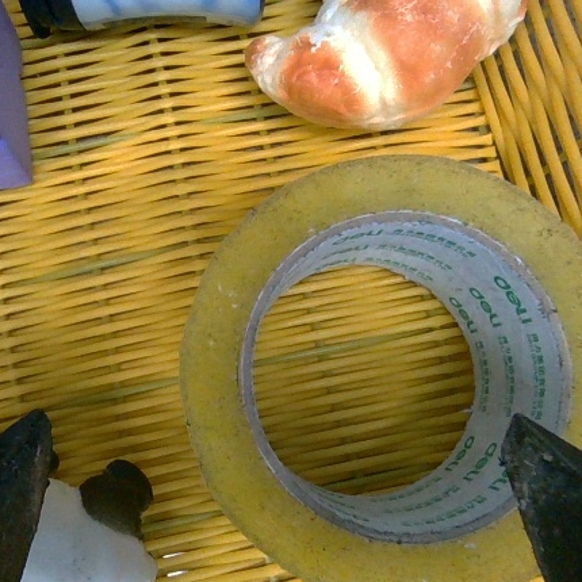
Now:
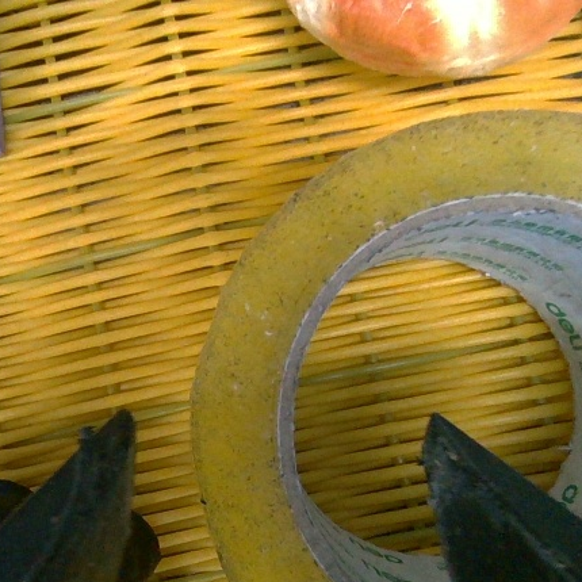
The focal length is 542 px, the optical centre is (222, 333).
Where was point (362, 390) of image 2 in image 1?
[312, 367]
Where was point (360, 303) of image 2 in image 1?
[310, 300]
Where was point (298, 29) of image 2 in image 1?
[260, 92]
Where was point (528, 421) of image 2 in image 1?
[442, 391]
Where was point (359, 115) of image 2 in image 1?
[308, 157]
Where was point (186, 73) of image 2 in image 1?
[174, 123]
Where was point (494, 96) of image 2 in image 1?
[411, 143]
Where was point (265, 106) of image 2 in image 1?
[236, 149]
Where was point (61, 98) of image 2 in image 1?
[76, 140]
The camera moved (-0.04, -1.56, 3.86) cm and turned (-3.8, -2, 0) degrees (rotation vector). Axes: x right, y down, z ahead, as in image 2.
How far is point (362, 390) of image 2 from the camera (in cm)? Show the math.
Same point in image 1: (312, 367)
Lens distortion: small
With the camera's turn undone = (312, 367) rotated by (3.8, 2, 0) degrees = (331, 331)
Shift in y = 331 - 390 = -59 px
Pixels from centre = 331 - 333 = -2 px
Depth = (focal length * move down - pixels from centre * move ahead) / shift = (542 * (-1.56) - (-2) * 3.86) / (-59) = (-845.52 - (-7.72)) / (-59) = -837.8 / (-59) = 14.2 cm
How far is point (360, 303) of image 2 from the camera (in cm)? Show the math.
Same point in image 1: (310, 300)
Lens distortion: small
With the camera's turn undone = (310, 300) rotated by (3.8, 2, 0) degrees = (330, 263)
Shift in y = 263 - 303 = -40 px
Pixels from centre = 263 - 333 = -70 px
Depth = (focal length * move down - pixels from centre * move ahead) / shift = (542 * (-1.56) - (-70) * 3.86) / (-40) = (-845.52 - (-270.2)) / (-40) = -575.32 / (-40) = 14.4 cm
